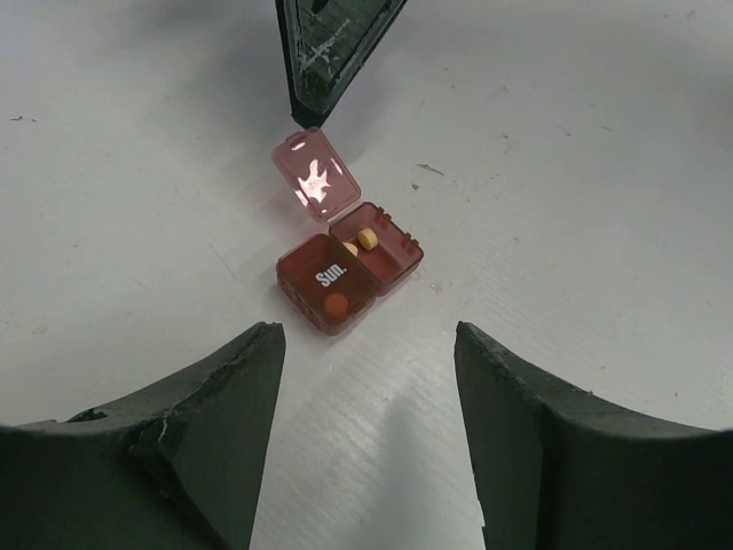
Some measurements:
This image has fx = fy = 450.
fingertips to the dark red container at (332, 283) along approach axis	4 centimeters.
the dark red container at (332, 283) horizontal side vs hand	Left.
